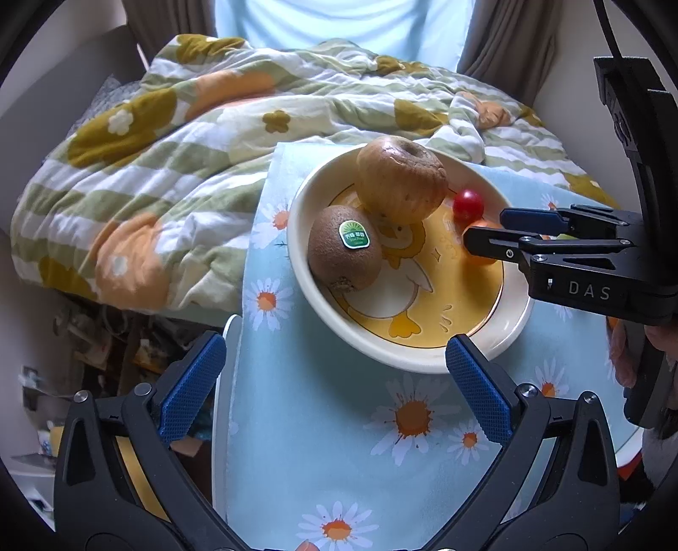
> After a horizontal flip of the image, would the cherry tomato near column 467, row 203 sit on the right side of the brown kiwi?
no
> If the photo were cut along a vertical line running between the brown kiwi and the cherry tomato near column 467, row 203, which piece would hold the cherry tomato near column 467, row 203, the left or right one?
right
